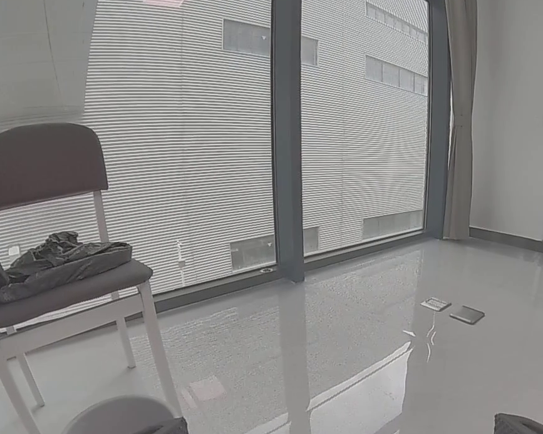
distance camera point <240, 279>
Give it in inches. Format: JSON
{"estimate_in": 65.6}
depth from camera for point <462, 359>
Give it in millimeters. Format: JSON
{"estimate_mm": 897}
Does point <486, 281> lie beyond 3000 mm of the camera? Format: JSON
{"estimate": false}
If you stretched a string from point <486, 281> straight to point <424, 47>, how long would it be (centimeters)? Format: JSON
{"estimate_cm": 191.6}
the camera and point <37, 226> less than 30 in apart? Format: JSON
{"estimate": false}
